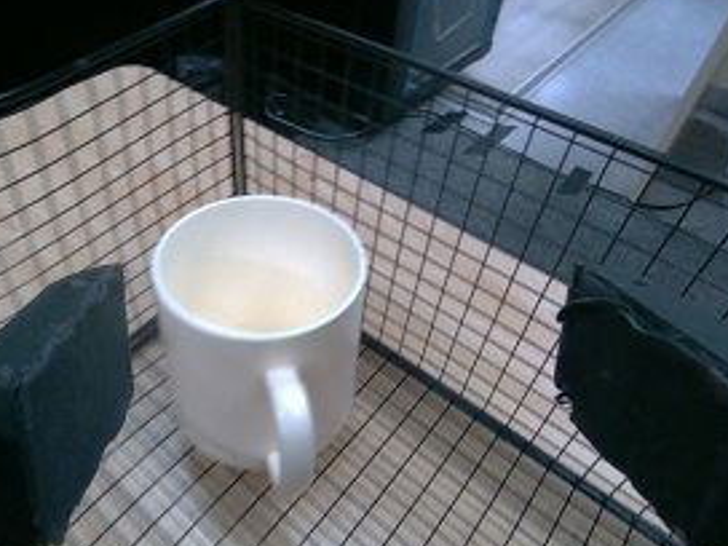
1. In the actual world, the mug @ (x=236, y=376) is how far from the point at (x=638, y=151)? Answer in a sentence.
The mug @ (x=236, y=376) and the point at (x=638, y=151) are 0.141 m apart.
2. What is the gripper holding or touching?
Nothing
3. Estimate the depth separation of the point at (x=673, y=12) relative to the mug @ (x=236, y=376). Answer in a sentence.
The additional distance from the camera to the point at (x=673, y=12), beyond the mug @ (x=236, y=376), is 2.081 m.
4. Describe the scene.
A white mug stands in a black wire basket on a light wooden surface, with its handle facing the camera. Two dark gripper fingers are open on either side of the view. Behind the basket are a dark grey surface with a cable and bits of black tape, and a pale floor.
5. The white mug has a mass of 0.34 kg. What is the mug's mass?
The mug's mass is 0.34 kg.
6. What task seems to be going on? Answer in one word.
Grasping
